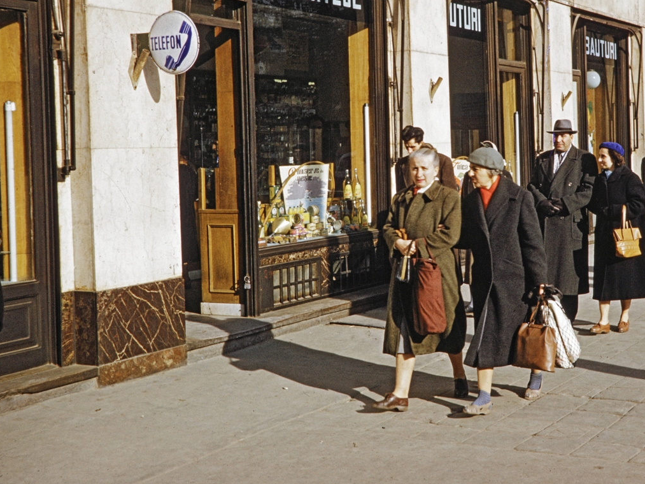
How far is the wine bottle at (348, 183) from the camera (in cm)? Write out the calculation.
Opposite edges: (348, 170), (348, 199)
True span ≈ 33.3 cm
Span in the image = 199 − 170 = 29 px
Focal length ≈ 930 px
Distance = focal length × true span / span in the image = 930 × 33.3 / 29 = 1067.9 cm
